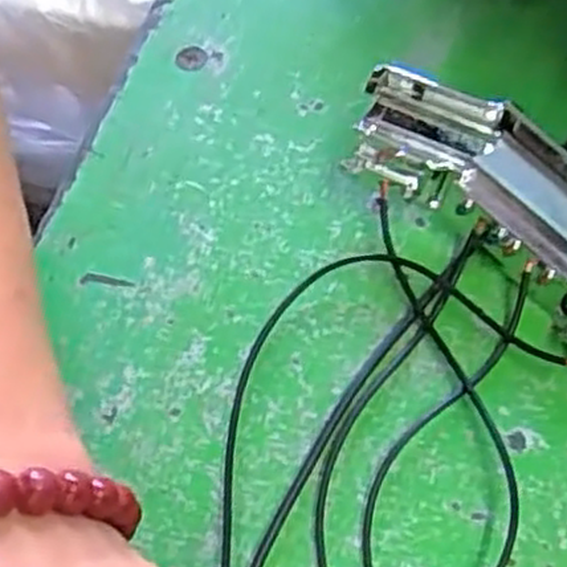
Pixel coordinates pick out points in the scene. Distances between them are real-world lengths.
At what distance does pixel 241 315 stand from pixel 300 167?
0.05m

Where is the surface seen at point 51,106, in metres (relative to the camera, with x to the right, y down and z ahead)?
(-0.100, -0.076, 0.408)

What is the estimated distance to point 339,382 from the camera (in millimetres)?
233

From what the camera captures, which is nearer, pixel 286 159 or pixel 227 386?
pixel 227 386

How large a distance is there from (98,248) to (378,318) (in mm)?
82

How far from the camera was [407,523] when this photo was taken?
8.41 inches

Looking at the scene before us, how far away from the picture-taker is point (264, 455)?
0.23 m

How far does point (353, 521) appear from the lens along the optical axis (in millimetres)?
216

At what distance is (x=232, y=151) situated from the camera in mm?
272

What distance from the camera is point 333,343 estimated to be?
23.9 centimetres

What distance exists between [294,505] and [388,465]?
0.083 ft

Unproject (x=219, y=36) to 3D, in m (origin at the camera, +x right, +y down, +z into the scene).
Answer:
(-0.020, -0.077, 0.292)

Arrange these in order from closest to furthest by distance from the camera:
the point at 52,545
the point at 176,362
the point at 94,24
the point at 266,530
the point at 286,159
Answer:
1. the point at 52,545
2. the point at 266,530
3. the point at 176,362
4. the point at 286,159
5. the point at 94,24

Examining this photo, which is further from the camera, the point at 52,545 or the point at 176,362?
the point at 176,362

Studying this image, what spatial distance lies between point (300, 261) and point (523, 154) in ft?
0.22

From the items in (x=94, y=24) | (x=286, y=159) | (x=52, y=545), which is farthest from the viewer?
(x=94, y=24)

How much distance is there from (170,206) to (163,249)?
0.01m

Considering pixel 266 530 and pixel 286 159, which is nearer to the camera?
pixel 266 530

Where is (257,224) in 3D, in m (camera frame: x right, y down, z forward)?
(-0.007, -0.016, 0.258)

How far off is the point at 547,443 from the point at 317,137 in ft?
0.37

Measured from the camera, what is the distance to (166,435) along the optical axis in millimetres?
230

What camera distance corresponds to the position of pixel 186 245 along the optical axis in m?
0.26

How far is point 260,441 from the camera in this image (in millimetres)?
227
